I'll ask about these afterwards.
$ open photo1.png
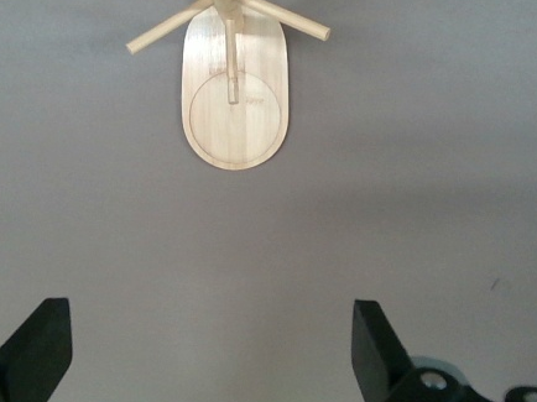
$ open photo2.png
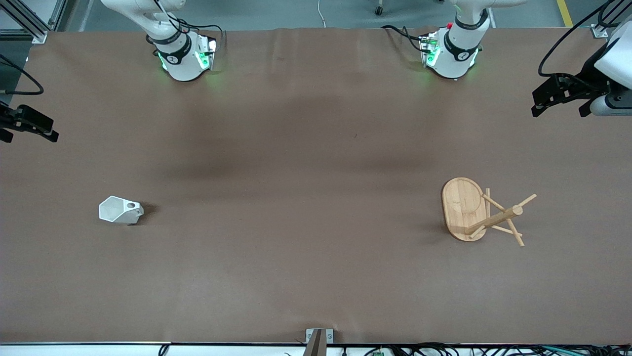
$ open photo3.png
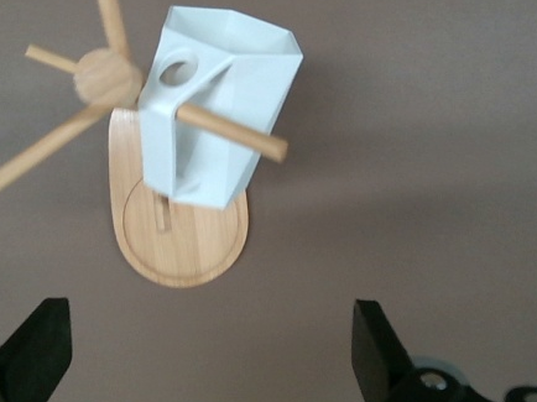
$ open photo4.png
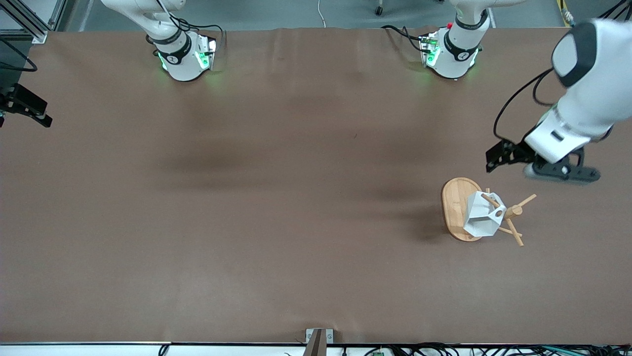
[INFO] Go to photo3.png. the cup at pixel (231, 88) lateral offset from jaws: 5 millimeters to the right.
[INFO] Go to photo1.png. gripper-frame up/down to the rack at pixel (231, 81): 105 millimeters up.
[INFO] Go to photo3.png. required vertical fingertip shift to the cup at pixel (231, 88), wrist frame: 85 millimeters up.
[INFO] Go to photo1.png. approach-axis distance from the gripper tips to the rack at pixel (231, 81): 413 millimeters.
